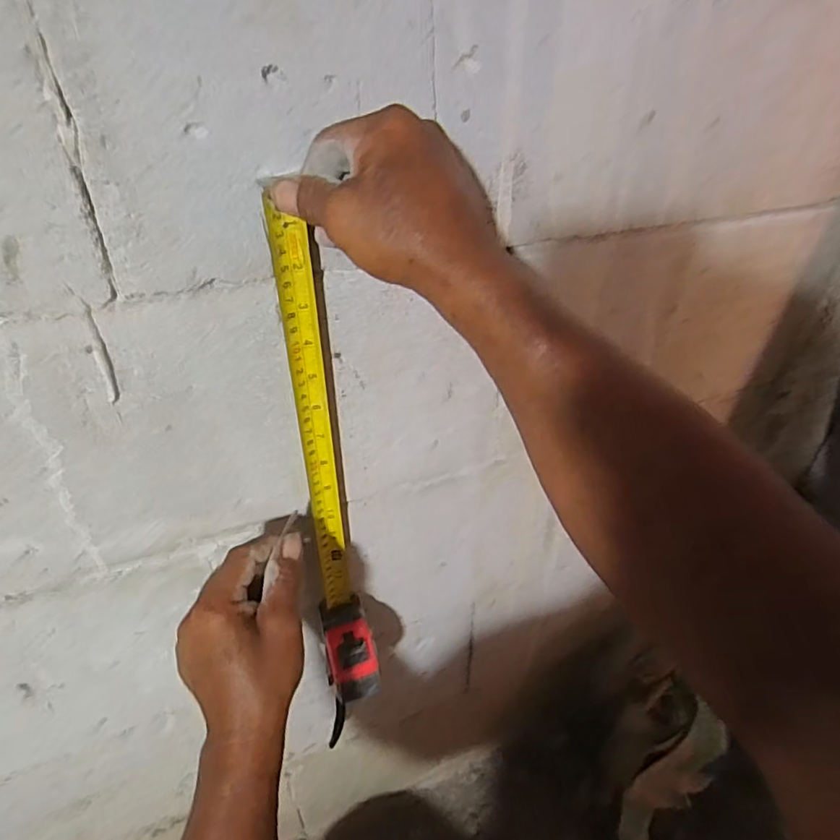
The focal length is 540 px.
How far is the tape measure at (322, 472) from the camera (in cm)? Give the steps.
Edges: (266, 193), (333, 748)
Actual span ~ 41.7 cm
Span in pixels = sqrt((333 - 266)**2 + (748 - 193)**2) = 559 px
Depth = focal length * actual span / span in pixels = 540 * 41.7 / 559 = 40.3 cm
